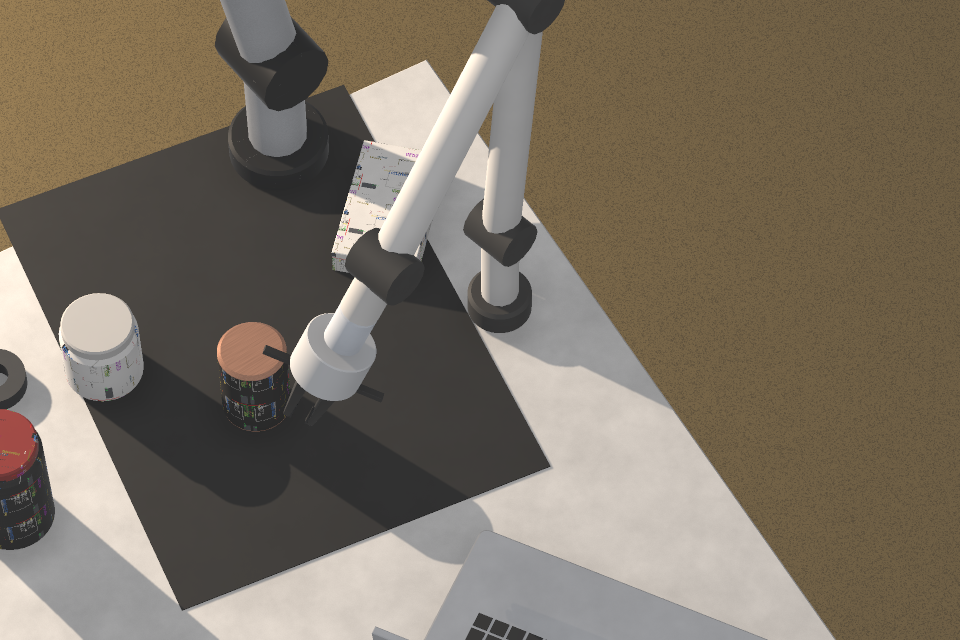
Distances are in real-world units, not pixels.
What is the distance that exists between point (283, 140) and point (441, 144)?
50.6 cm

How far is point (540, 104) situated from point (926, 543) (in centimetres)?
85.8

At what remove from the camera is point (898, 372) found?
186.64 inches

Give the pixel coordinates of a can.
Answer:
(252, 377)

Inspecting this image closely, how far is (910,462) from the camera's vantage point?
15.302 feet

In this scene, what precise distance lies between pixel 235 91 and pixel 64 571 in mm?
1377

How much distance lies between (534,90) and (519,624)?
55.6 cm

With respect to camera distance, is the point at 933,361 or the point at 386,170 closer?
the point at 386,170

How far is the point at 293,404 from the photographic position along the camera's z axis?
145.25 inches

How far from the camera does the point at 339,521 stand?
378.5 cm

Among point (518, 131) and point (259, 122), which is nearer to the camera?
point (518, 131)

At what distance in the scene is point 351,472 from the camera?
3.818 meters

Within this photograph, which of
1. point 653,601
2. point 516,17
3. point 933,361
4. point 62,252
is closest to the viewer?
point 516,17

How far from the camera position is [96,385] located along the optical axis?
383.4cm

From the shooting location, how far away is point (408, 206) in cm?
351.6

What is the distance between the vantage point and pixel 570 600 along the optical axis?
372.1cm

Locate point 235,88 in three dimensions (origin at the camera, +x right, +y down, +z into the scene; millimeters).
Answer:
(-342, -324, 4999)

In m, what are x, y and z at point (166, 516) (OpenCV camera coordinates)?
(-0.332, 0.208, 3.788)
